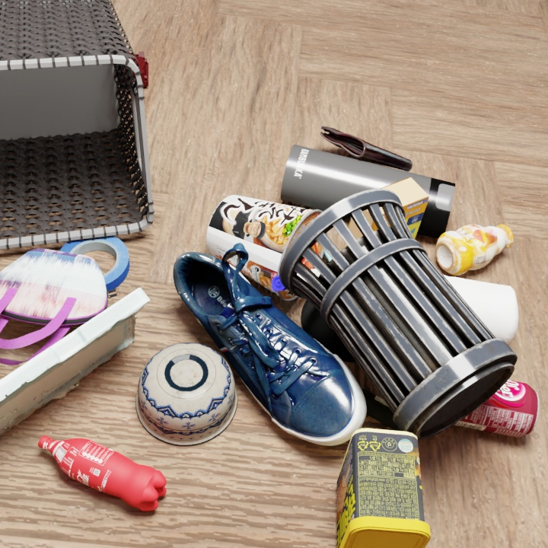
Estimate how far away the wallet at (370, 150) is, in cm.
104.9
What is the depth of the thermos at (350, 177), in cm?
100.1
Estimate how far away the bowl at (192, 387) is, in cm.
78.0
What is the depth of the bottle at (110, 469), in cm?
71.8
